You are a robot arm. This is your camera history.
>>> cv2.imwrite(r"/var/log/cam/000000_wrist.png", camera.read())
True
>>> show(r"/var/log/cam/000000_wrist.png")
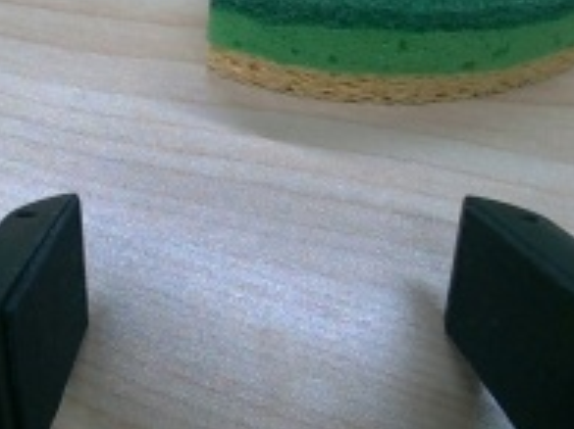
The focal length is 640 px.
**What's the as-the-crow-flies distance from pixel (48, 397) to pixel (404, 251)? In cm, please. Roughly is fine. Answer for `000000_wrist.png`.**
7 centimetres.

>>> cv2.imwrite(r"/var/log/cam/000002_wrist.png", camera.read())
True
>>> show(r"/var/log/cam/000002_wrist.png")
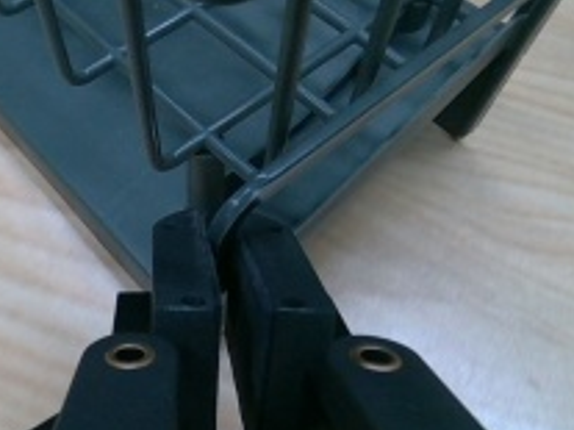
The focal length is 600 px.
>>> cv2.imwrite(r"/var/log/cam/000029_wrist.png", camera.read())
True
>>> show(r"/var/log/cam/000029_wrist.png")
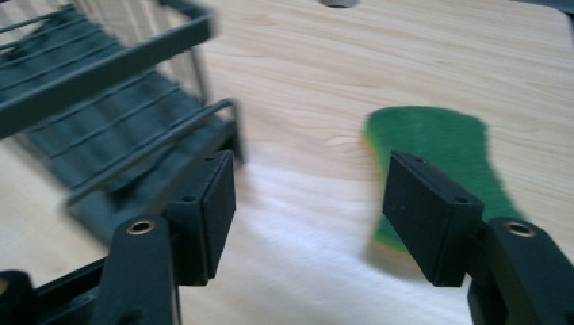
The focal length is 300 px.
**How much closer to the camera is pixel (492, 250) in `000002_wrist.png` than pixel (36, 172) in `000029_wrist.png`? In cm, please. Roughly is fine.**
4 centimetres.

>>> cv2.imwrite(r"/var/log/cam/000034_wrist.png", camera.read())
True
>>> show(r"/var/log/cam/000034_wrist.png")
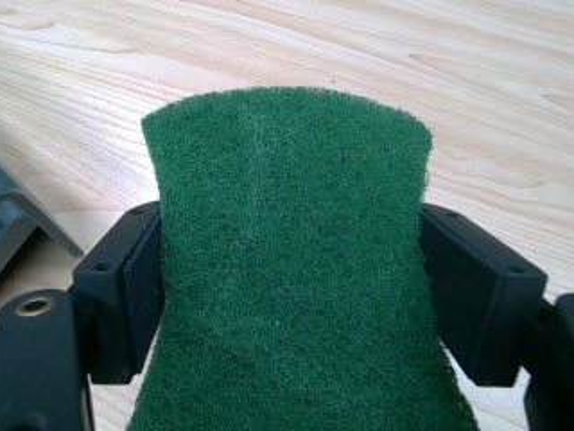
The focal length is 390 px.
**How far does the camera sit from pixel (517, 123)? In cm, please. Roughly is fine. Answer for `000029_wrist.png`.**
23 centimetres.

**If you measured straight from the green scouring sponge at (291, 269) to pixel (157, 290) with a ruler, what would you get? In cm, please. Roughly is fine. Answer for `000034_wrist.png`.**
3 centimetres.

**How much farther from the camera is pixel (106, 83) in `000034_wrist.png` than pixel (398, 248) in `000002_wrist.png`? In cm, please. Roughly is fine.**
6 centimetres.

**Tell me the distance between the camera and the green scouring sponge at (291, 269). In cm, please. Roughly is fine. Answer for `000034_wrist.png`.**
8 centimetres.

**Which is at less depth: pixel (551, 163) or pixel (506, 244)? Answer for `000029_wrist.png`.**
Pixel (506, 244).

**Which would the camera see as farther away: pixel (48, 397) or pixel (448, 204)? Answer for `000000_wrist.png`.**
Pixel (448, 204).

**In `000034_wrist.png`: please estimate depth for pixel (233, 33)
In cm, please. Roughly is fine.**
24 centimetres.

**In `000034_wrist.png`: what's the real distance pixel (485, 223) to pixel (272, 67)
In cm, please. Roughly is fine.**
14 centimetres.

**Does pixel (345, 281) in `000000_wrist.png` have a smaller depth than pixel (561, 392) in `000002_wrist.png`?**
Yep.

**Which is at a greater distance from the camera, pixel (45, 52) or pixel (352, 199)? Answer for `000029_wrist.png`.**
Pixel (45, 52).

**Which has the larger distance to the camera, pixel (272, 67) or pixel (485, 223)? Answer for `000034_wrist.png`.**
Pixel (272, 67).

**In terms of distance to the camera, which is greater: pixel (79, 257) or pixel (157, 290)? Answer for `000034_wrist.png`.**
Pixel (79, 257).

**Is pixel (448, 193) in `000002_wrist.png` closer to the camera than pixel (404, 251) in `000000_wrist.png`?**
Nope.

